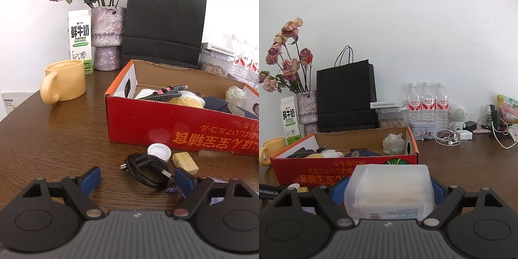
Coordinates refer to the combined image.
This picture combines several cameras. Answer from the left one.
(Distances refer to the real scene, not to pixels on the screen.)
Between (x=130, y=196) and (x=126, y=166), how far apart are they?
0.033m

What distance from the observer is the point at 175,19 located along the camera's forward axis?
357mm

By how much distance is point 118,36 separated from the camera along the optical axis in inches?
16.92

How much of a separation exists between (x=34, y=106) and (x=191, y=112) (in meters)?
0.326

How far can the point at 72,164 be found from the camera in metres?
0.175

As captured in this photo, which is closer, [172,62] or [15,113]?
[15,113]

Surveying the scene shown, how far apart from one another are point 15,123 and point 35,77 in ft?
1.954

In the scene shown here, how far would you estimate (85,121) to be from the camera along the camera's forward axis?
0.823 feet

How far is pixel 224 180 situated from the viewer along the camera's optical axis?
15.6cm

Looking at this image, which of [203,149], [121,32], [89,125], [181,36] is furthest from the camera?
[121,32]

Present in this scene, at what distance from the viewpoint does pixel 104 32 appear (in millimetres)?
407

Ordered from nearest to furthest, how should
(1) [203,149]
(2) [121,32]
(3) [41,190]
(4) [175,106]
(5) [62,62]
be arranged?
(3) [41,190] < (4) [175,106] < (1) [203,149] < (5) [62,62] < (2) [121,32]

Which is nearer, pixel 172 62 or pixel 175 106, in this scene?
pixel 175 106

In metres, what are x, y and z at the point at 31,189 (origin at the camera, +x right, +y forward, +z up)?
(-0.064, 0.075, -0.038)

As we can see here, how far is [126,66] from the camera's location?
0.280 metres

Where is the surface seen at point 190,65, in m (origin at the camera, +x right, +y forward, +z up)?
(0.200, 0.434, 0.214)

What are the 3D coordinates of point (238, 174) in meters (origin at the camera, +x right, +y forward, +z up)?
(0.152, 0.160, -0.063)

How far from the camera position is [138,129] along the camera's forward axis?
0.185 metres

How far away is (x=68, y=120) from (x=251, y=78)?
68.1cm

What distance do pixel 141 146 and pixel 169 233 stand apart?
161 millimetres

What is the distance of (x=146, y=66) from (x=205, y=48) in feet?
0.686

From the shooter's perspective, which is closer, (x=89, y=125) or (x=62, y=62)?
(x=89, y=125)

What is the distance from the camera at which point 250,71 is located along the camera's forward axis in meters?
0.428
